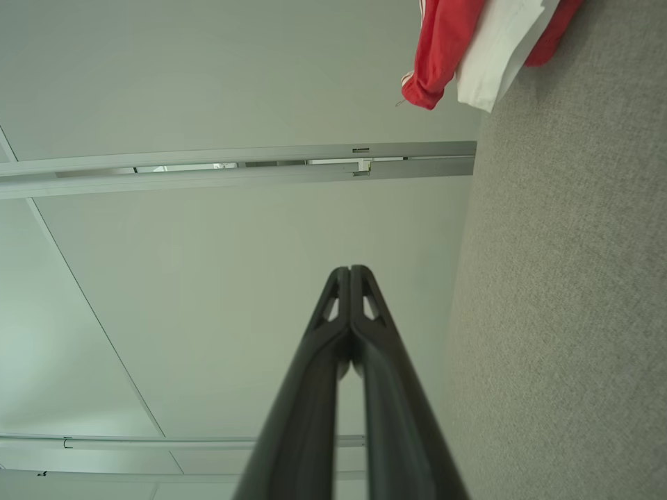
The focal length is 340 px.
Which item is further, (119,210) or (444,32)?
(119,210)

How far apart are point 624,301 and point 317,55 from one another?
360mm

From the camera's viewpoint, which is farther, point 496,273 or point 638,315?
point 496,273

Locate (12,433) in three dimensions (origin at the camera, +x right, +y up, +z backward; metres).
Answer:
(-0.717, -0.412, -0.743)

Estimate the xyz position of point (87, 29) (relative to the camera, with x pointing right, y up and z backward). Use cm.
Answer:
(-26.5, 23.9, -36.0)

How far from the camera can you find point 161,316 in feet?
1.83

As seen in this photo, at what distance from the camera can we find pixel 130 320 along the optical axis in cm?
56.7

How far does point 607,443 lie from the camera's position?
0.16m

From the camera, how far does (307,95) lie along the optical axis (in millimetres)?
394

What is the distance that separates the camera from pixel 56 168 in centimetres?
43.2

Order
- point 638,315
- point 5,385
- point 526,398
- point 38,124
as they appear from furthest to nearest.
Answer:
1. point 5,385
2. point 38,124
3. point 526,398
4. point 638,315

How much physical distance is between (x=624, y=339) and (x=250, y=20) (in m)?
0.41

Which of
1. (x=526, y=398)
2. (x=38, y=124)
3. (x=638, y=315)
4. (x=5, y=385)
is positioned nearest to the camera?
(x=638, y=315)

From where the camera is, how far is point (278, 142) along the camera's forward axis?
1.382 feet

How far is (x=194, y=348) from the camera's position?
596mm

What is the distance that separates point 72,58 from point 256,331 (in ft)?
1.43

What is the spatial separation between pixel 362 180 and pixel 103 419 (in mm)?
727

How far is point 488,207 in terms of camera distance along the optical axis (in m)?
0.26

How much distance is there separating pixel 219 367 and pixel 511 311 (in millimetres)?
530

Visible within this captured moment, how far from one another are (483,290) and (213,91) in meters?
0.36

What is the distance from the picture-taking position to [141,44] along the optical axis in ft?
1.20

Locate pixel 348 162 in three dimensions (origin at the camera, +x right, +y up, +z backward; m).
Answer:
(0.019, 0.110, -0.427)

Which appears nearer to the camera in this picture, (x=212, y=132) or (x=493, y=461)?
(x=493, y=461)
